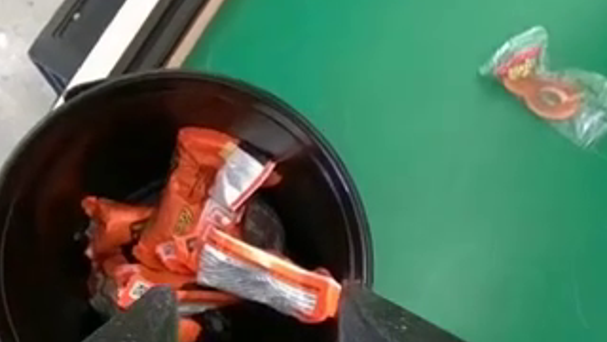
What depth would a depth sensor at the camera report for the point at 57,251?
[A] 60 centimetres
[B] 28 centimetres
B
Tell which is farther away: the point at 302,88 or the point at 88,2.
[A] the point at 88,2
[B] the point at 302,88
A
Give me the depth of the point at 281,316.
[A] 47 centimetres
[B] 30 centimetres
B
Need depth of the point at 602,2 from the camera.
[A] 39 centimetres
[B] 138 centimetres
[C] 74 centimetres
A
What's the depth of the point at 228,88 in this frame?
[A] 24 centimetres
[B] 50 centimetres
A
